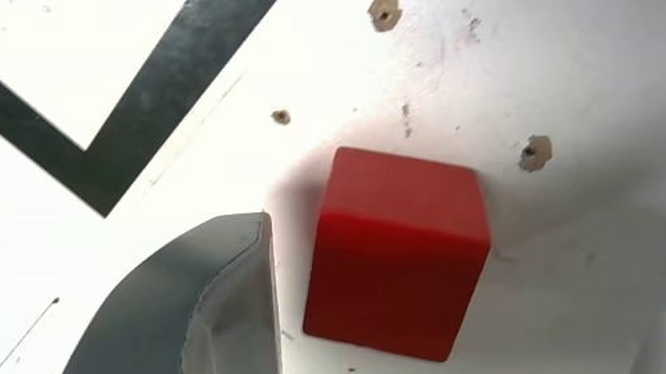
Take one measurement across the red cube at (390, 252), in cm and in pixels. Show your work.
Actual size ~ 3.7 cm
Endpoints: (315, 237), (482, 271)
Apparent size = sqrt((482 - 315)**2 + (271 - 237)**2) = 170 px
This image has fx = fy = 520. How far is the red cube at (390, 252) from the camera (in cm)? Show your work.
Distance from the camera = focal length * actual size / apparent size = 520 * 3.7 / 170 = 11.3 cm
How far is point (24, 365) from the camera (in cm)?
24.6
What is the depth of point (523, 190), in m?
0.146
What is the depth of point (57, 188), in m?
0.182
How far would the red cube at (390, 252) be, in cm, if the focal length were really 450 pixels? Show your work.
Distance from the camera = focal length * actual size / apparent size = 450 * 3.7 / 170 = 9.8 cm
